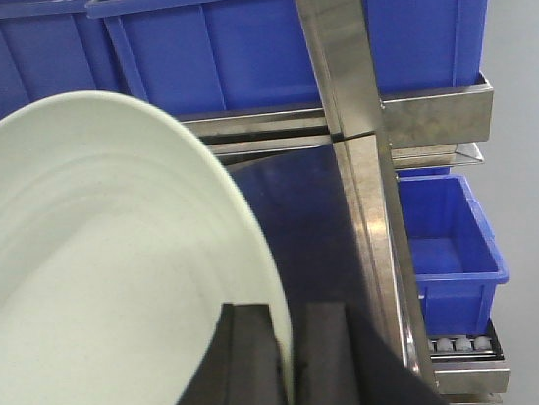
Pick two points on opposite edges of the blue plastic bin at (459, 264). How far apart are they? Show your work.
Actual span ≈ 37.4 cm
Edge pixels: (442, 176), (473, 335)
Span in the image = √((473 - 442)² + (335 - 176)²) = 162 px
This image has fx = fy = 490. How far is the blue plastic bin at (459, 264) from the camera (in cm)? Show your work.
Depth = focal length · actual span / span in the image = 490 · 37.4 / 162 = 113.1 cm
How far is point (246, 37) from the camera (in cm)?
57.1
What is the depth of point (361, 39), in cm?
48.8
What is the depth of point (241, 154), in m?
0.605
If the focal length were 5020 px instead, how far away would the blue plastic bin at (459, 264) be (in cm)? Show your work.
Depth = focal length · actual span / span in the image = 5020 · 37.4 / 162 = 1158.9 cm
